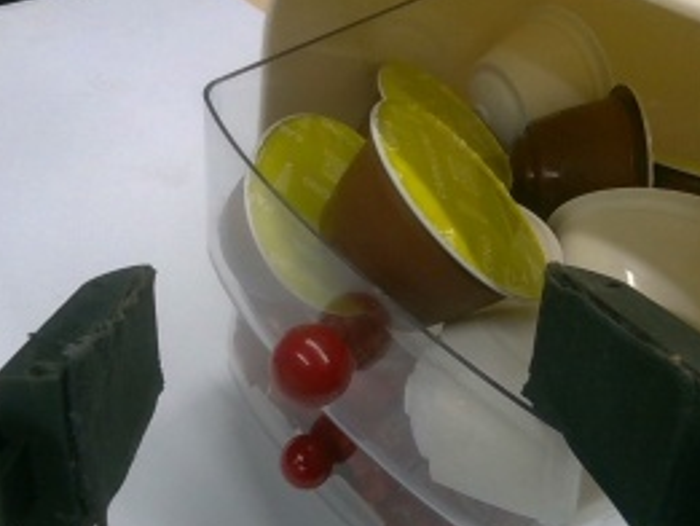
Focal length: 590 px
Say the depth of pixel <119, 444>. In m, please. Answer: I'd estimate 0.076 metres.
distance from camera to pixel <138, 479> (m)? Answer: About 0.226 metres from the camera.
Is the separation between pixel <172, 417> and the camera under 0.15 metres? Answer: no
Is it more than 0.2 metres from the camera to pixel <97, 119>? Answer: yes
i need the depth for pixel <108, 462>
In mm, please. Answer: Looks like 73 millimetres.
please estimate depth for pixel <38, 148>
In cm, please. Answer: Roughly 33.1 centimetres.
